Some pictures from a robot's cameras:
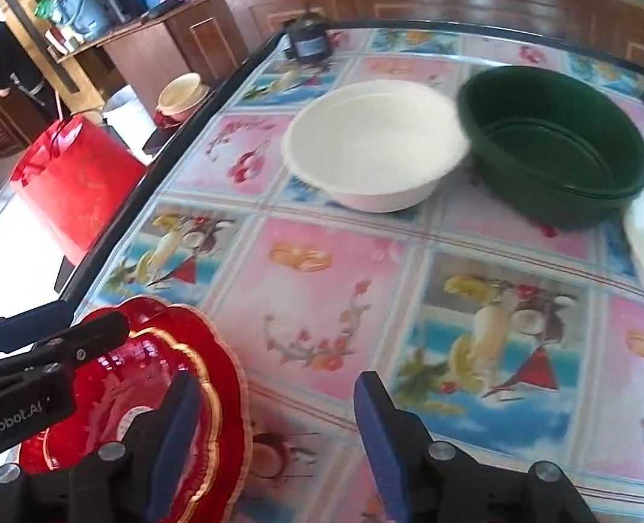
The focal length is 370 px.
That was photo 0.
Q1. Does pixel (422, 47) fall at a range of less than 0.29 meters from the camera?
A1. No.

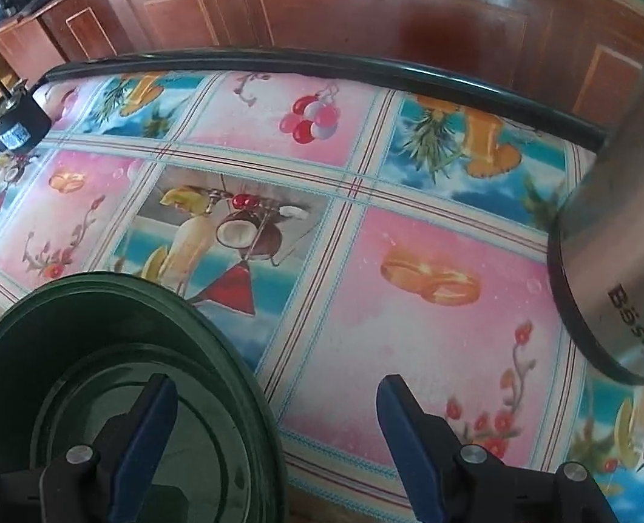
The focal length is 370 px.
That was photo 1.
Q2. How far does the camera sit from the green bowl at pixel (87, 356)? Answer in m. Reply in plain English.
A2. I'd say 0.170 meters.

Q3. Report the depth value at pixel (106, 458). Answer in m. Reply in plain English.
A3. Close to 0.065 meters.

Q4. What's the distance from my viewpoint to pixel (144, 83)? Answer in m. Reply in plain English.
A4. It's 0.293 meters away.

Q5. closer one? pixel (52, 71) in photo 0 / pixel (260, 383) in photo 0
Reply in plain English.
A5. I'd say pixel (260, 383) in photo 0.

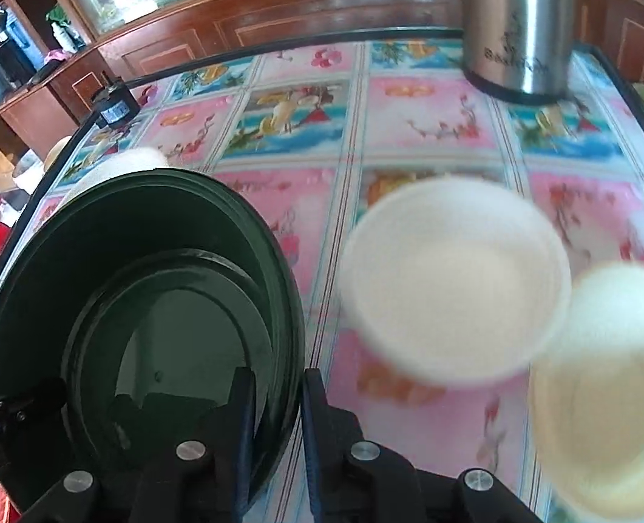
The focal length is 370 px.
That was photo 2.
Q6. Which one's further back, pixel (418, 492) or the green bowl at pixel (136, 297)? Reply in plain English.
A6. I think the green bowl at pixel (136, 297).

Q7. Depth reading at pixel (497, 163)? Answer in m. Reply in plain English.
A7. It's 0.284 meters away.

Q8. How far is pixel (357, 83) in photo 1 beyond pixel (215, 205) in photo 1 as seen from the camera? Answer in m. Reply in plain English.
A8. Depth difference is 0.036 meters.

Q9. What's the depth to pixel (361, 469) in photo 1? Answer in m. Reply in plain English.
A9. About 0.148 meters.

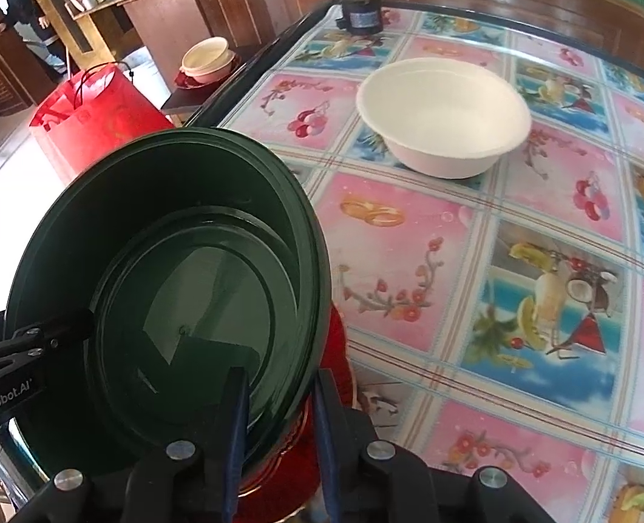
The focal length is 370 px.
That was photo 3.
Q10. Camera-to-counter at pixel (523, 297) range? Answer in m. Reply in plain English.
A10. The camera is 0.238 meters from the counter at pixel (523, 297).

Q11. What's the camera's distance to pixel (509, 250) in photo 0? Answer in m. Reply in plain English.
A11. About 0.255 meters.

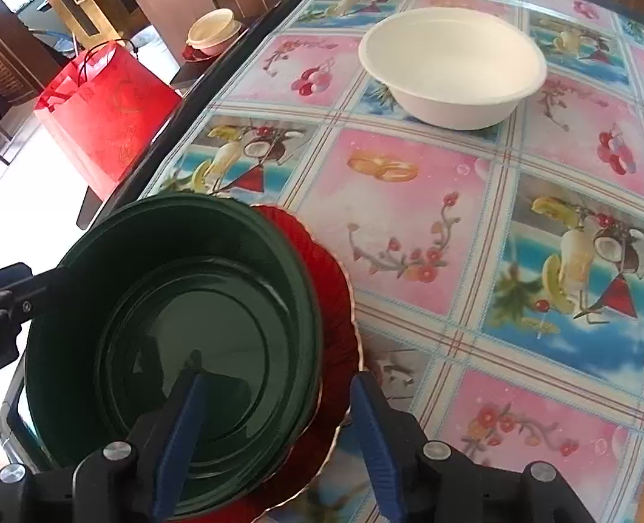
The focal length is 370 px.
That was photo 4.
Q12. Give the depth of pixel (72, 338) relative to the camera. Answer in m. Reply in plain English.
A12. Around 0.192 meters.

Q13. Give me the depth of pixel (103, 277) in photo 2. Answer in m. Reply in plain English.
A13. 0.183 meters.

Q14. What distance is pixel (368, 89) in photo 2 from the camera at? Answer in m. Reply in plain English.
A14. Roughly 0.373 meters from the viewpoint.

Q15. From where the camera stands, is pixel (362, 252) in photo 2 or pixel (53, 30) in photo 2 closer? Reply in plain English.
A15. That would be pixel (362, 252) in photo 2.

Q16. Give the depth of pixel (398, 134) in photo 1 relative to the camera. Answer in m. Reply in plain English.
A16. Close to 0.231 meters.

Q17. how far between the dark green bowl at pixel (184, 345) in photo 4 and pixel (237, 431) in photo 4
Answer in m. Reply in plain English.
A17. 0.061 meters

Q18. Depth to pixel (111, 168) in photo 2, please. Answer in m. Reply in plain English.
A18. Close to 0.316 meters.

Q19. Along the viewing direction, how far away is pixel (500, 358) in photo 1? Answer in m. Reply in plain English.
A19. 0.164 meters, roughly.

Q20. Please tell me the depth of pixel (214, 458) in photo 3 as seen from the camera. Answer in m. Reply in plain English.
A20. Its depth is about 0.072 meters.

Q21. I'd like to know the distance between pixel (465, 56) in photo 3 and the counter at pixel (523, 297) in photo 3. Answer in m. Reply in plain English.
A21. Looks like 0.336 meters.

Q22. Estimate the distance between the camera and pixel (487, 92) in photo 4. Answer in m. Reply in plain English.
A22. That's 0.279 meters.

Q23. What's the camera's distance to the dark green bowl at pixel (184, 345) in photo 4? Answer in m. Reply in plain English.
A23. Somewhere near 0.206 meters.

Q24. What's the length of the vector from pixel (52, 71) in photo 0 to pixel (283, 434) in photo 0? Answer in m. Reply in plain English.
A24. Estimated: 2.360 meters.

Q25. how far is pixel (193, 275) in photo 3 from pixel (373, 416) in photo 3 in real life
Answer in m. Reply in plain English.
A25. Close to 0.135 meters.

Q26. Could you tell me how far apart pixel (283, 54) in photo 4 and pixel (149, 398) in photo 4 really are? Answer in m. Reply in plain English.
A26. Estimated: 0.367 meters.

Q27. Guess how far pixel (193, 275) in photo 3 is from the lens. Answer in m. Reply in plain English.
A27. Pixel (193, 275) in photo 3 sits about 0.184 meters away.

